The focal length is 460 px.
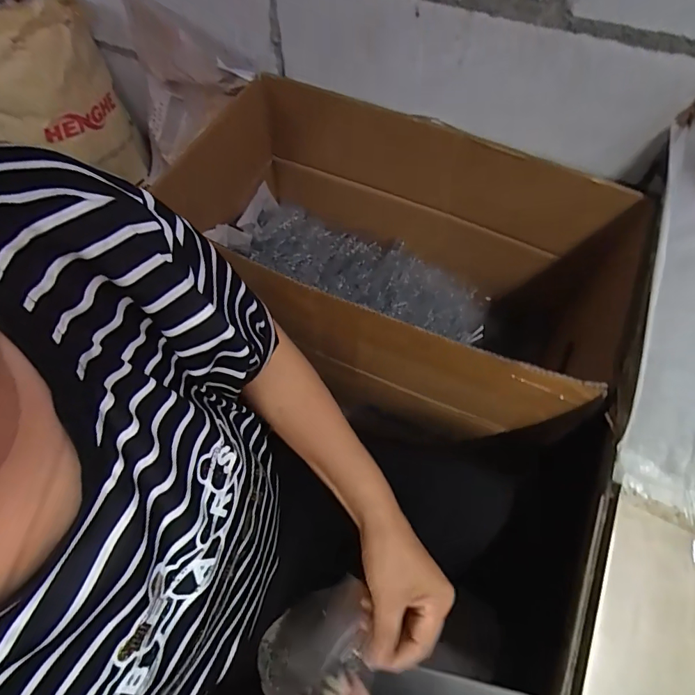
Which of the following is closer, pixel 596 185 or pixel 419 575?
pixel 419 575

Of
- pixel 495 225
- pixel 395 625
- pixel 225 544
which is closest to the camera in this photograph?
pixel 225 544

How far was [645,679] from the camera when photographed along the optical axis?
336 mm

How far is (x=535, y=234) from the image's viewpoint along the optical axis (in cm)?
74.8

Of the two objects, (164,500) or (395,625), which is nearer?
(164,500)

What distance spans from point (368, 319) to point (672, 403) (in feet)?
1.012

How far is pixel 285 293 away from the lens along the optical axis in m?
0.540

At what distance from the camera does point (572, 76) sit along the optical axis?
0.649m

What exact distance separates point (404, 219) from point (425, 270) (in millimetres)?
107

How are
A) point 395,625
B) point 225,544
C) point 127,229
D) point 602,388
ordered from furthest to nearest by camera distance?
point 602,388, point 395,625, point 225,544, point 127,229

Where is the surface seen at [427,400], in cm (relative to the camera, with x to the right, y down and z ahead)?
(11.0, 7.2, 63.1)

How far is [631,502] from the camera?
0.398 metres

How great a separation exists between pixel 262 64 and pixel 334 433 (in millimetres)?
680

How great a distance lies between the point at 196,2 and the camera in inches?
28.72

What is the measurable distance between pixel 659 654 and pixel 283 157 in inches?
31.81

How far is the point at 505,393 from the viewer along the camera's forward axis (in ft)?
1.755

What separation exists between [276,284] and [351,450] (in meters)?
0.220

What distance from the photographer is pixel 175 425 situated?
0.278 meters

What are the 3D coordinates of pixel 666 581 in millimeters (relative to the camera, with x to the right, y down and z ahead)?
(258, 189, 370)

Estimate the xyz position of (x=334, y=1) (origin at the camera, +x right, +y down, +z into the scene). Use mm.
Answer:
(-18, -475, 631)

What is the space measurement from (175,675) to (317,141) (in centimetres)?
72.0

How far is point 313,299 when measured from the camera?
1.733 ft
